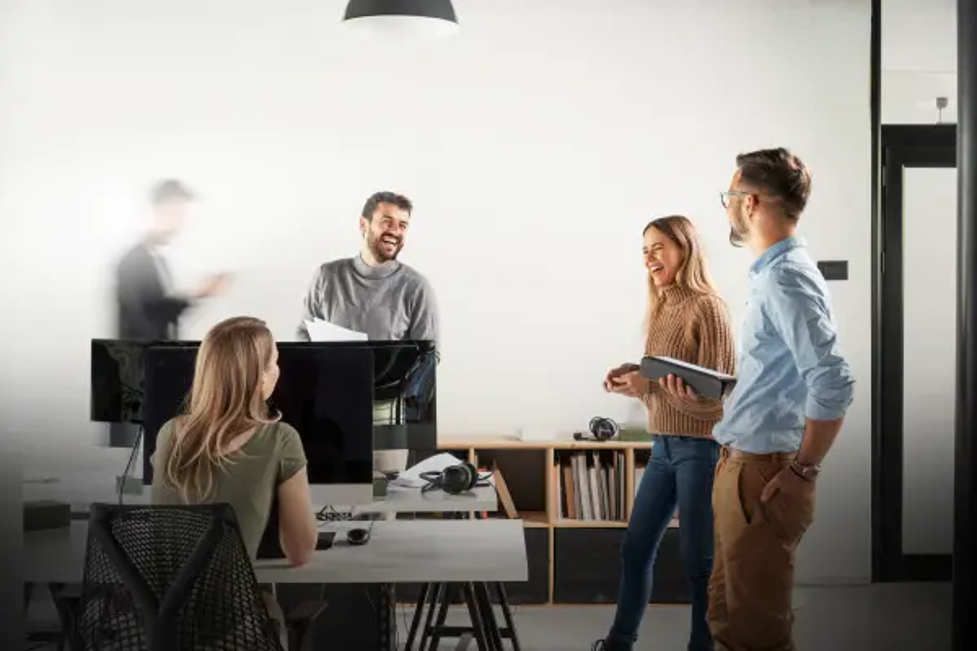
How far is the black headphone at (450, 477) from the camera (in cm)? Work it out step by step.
Edges: (421, 491), (480, 474)
Physical size parallel to the image plane: about 20.5 cm
Size in pixels = sqrt((480 - 421)^2 + (491 - 474)^2) = 61 px
Focal length: about 1190 px
Depth = focal length * physical size / size in pixels = 1190 * 20.5 / 61 = 399.9 cm
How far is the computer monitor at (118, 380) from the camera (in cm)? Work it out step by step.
Edges: (118, 339), (115, 422)
Physical size parallel to the image plane: about 25.5 cm
Size in pixels = sqrt((118 - 115)^2 + (422 - 339)^2) = 83 px
Depth = focal length * physical size / size in pixels = 1190 * 25.5 / 83 = 365.6 cm
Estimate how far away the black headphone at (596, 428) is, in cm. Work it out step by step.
Edges: (573, 433), (619, 434)
Physical size parallel to the image plane: about 20.9 cm
Size in pixels = sqrt((619 - 573)^2 + (434 - 433)^2) = 46 px
Depth = focal length * physical size / size in pixels = 1190 * 20.9 / 46 = 540.7 cm
